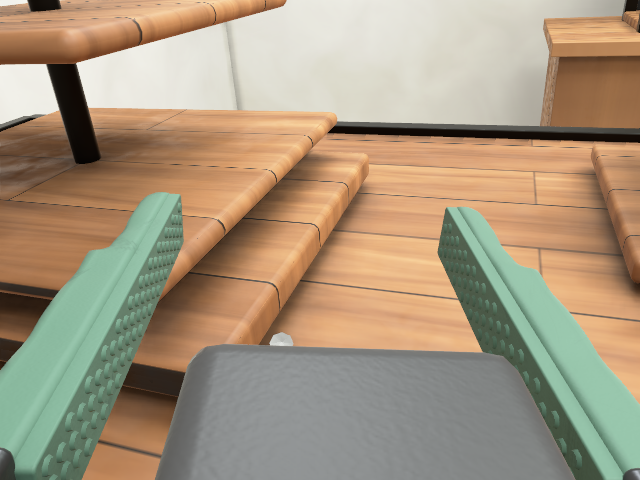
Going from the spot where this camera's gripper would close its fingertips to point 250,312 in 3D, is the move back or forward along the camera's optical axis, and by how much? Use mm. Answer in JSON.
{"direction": "forward", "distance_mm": 236}

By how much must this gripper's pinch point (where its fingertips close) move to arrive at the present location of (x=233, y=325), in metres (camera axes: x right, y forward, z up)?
(-0.061, 0.222, -0.067)

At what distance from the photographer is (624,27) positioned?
167.9 cm

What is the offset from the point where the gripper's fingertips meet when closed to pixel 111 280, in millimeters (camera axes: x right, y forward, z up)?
(-43, -53, -14)

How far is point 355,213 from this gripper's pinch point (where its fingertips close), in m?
0.48

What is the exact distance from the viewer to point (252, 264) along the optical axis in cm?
46.7

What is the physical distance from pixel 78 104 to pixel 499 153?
0.58 metres

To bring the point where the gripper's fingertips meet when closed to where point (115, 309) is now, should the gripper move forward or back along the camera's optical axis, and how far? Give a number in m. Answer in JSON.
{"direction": "back", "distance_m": 0.061}

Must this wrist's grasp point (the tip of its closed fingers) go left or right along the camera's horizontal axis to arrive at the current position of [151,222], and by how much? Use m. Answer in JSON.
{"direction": "left", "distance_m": 0.043}

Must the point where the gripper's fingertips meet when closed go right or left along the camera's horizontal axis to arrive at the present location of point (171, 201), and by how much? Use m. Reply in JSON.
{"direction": "left", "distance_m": 0.041}

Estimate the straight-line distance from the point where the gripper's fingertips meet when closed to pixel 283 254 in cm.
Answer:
31.3

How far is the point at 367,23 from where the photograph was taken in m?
2.56

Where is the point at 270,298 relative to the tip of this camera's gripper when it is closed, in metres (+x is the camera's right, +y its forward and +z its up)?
(-0.038, 0.260, -0.052)

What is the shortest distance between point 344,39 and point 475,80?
2.176ft

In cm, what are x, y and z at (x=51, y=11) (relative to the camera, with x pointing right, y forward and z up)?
(-24.3, 48.6, 20.7)

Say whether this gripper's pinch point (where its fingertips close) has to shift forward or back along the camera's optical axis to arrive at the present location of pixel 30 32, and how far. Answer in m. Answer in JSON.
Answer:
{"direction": "forward", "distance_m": 0.154}

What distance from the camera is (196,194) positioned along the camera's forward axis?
0.47m

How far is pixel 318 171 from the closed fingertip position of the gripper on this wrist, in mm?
497

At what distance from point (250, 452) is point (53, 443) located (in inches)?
2.18

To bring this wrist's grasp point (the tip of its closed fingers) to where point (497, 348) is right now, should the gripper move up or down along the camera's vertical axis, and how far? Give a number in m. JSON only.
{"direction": "down", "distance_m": 0.029}
